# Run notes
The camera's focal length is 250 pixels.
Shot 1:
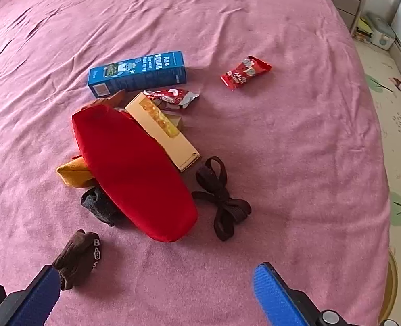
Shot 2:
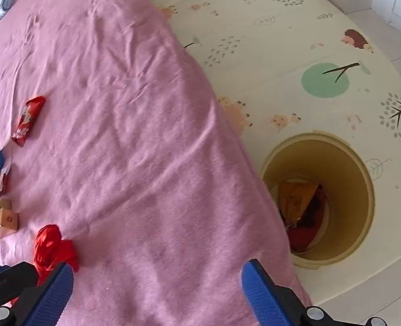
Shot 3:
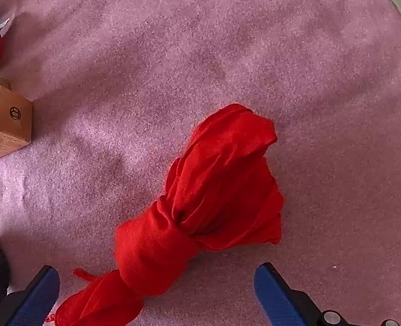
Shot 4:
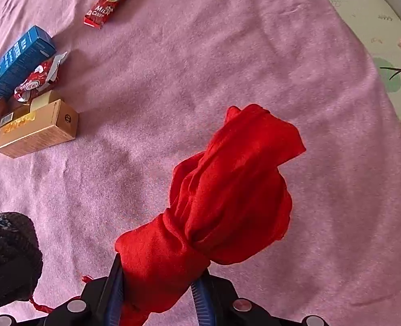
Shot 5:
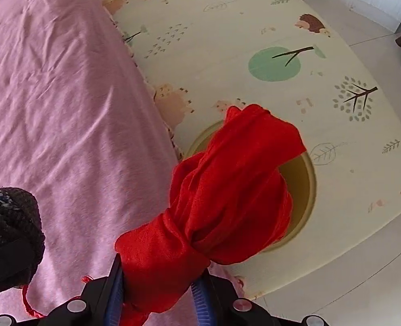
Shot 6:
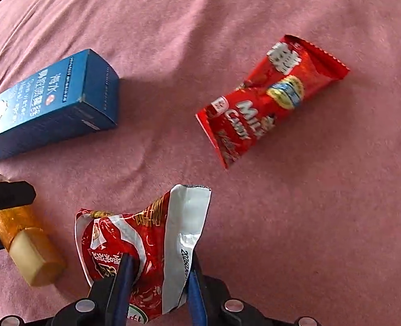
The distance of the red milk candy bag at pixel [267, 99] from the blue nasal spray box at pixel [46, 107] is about 5.4 inches.
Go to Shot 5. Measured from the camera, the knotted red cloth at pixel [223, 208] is 3.2 inches away.
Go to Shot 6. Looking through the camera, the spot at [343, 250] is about 4.8 inches away.
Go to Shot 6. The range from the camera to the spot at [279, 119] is 5.3 inches.
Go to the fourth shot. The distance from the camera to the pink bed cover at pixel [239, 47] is 9.9 inches.
